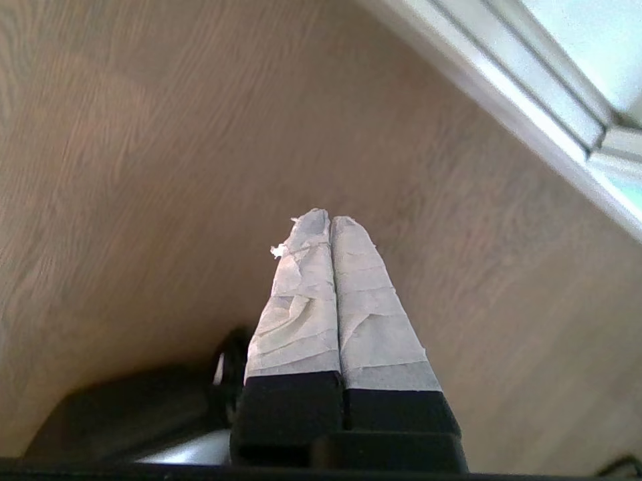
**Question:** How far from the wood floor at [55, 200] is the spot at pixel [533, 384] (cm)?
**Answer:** 117.1 cm

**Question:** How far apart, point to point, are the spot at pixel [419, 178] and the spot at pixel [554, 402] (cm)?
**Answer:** 89.7 cm

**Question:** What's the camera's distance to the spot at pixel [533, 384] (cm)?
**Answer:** 116.2 cm

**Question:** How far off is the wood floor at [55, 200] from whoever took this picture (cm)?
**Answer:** 48.5 cm

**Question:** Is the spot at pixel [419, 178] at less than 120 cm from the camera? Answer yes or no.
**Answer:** yes

